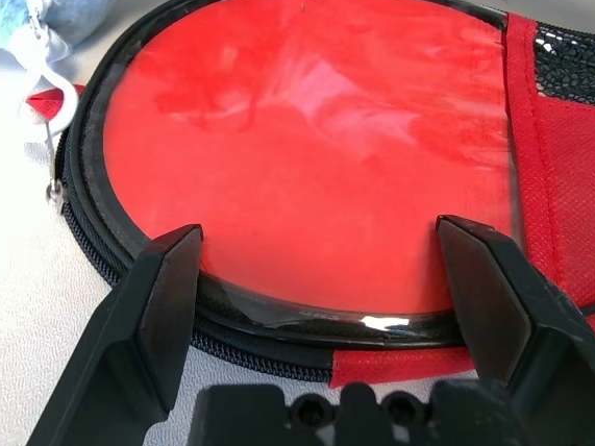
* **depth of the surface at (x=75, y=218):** 132 millimetres
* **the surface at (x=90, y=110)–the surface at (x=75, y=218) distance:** 43 millimetres
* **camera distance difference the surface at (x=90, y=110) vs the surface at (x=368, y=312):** 36 millimetres
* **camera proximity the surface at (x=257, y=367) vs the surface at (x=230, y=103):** The surface at (x=257, y=367)
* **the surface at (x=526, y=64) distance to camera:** 164 millimetres
